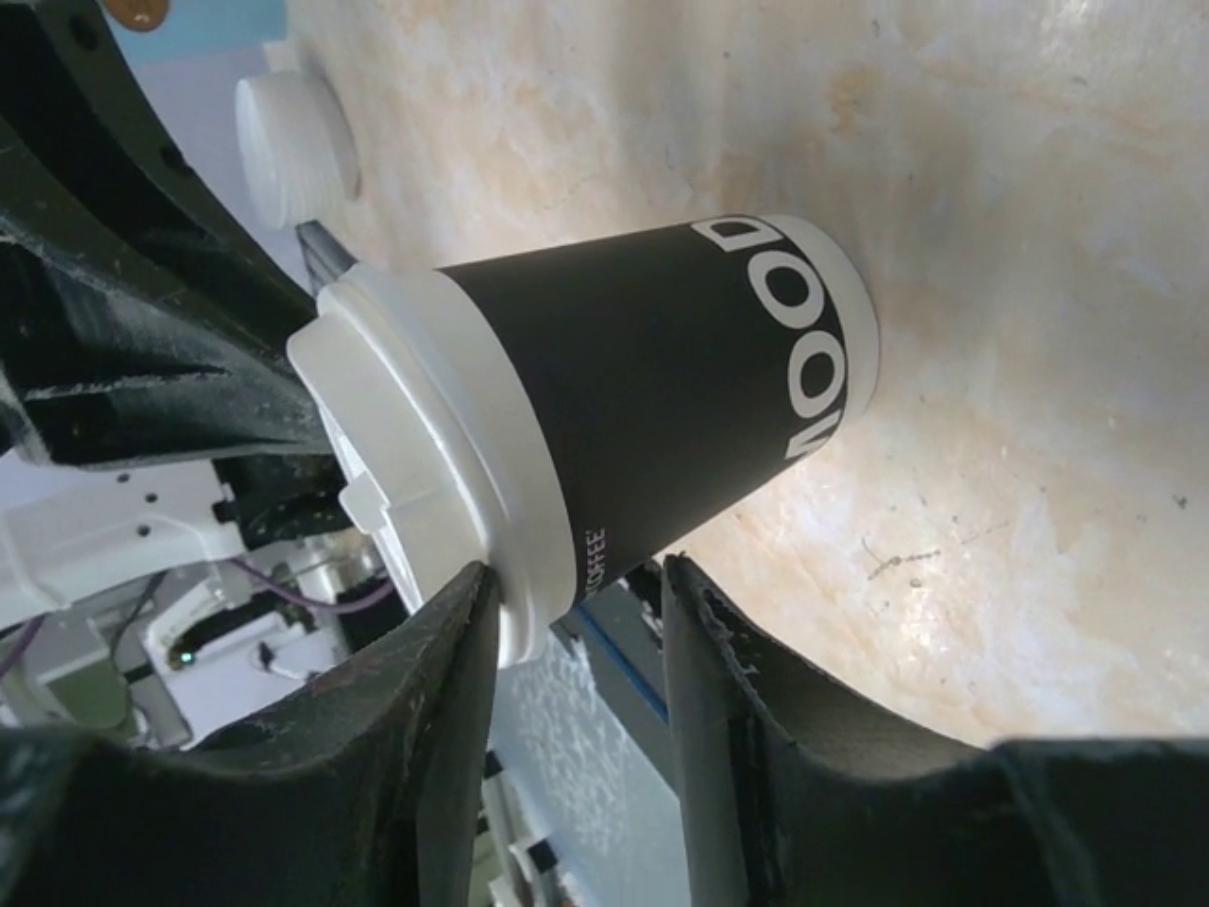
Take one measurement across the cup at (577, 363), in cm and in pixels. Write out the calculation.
Physical size ≈ 12.2 cm
Opposite edges: (357, 525), (781, 215)
Size in the image = √((781 - 357)² + (525 - 215)²) = 525 px
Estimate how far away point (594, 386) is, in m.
0.15
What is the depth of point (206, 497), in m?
0.48
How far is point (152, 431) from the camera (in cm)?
20.8
